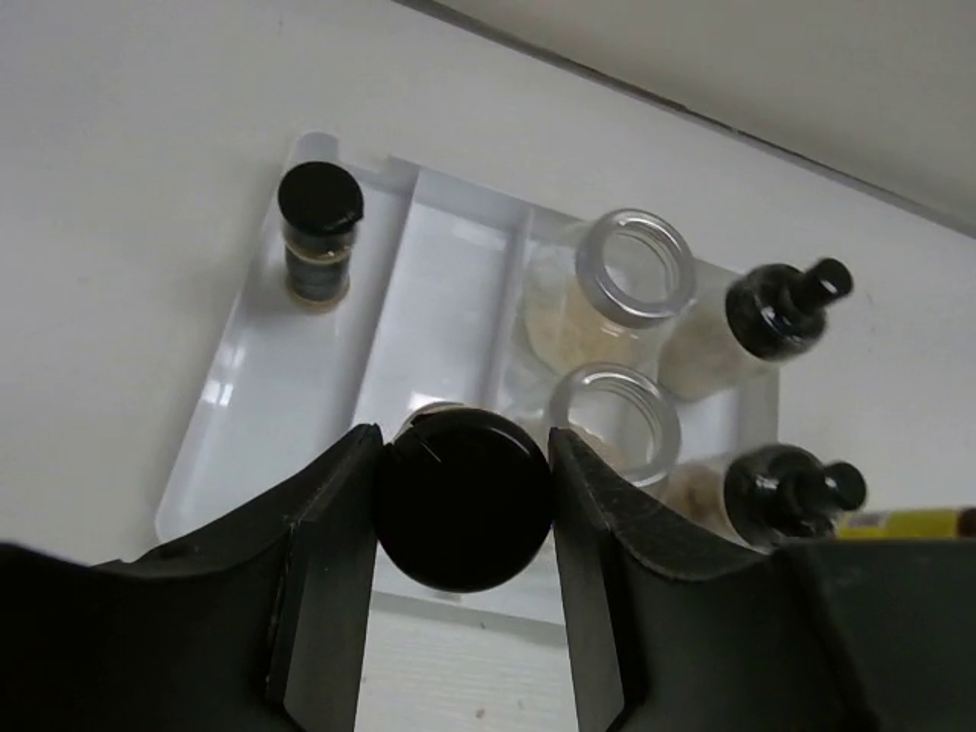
What's the minimum gripper opening that fits around the black-capped spice bottle at pixel column 321, row 199? Answer in cm. 3.9
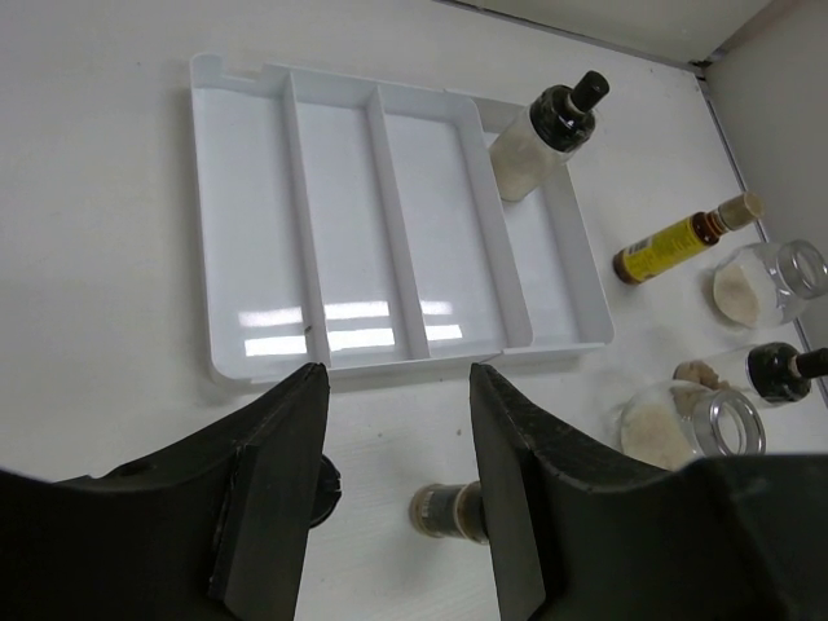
What's the minimum gripper opening that fits around the slim bottle at pixel column 700, row 232? Answer in cm. 3.5
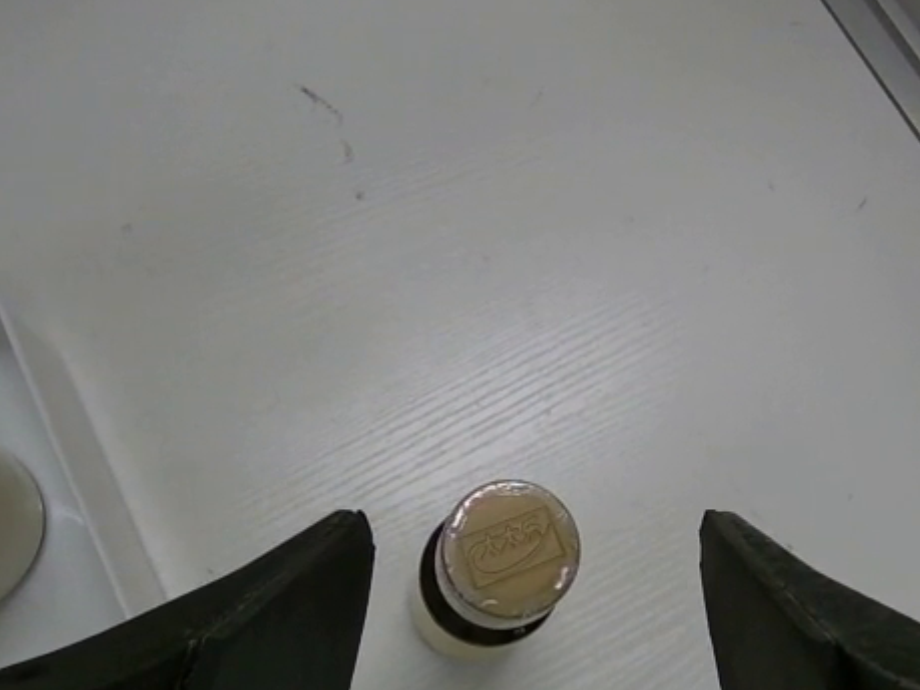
What's the minimum gripper opening that fits around the gold embossed cap at pixel column 508, row 558? Answer in cm. 2.7
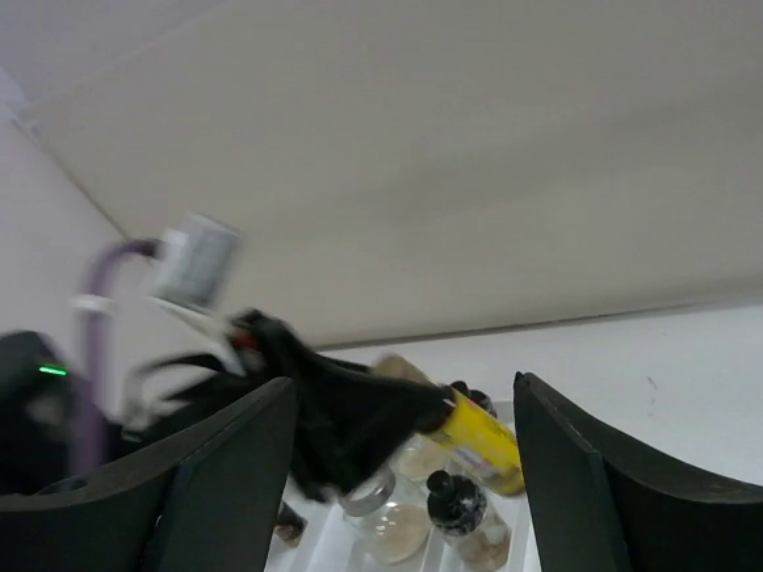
What's the minimum gripper opening that fits around the small black-capped spice bottle at pixel column 462, row 512? Answer in cm. 5.7
